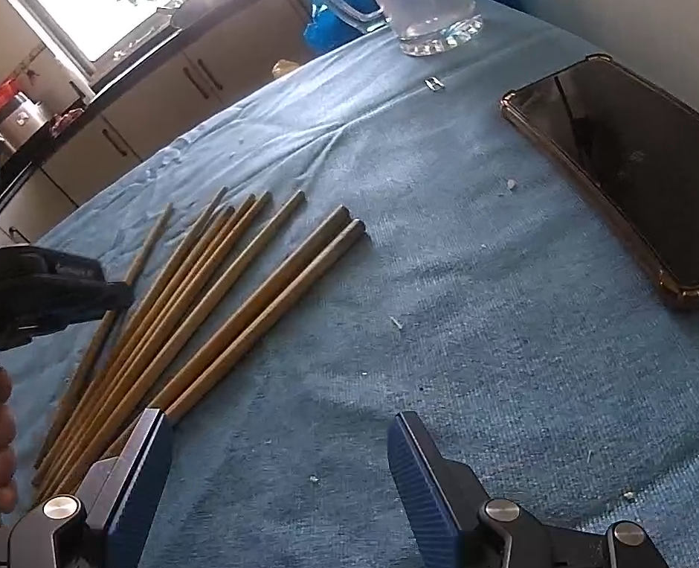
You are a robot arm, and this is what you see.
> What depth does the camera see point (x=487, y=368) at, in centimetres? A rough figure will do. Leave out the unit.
14
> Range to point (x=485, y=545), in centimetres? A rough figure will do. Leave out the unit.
7
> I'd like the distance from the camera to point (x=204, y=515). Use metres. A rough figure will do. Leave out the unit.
0.15
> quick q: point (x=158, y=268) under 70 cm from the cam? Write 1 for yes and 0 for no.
1
